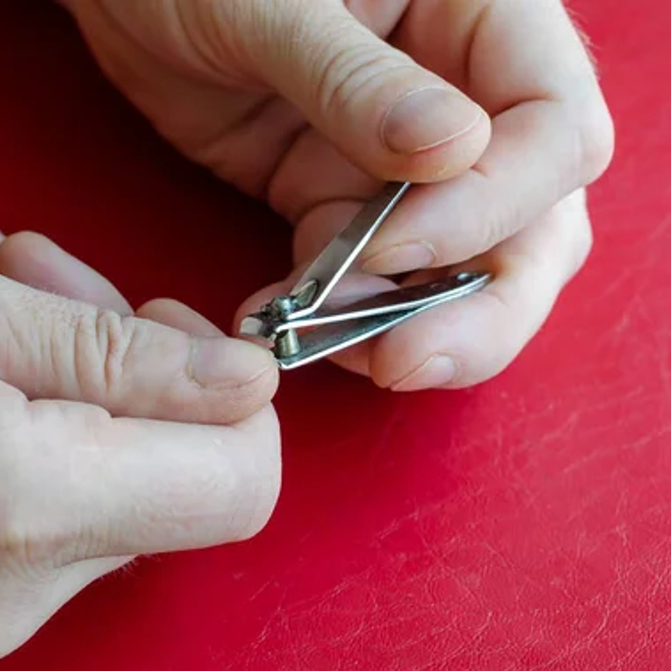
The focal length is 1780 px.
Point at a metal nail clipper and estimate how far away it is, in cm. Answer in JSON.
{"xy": [356, 319], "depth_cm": 37.1}
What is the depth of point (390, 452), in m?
0.39
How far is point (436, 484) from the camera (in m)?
0.38
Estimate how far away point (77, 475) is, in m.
0.32
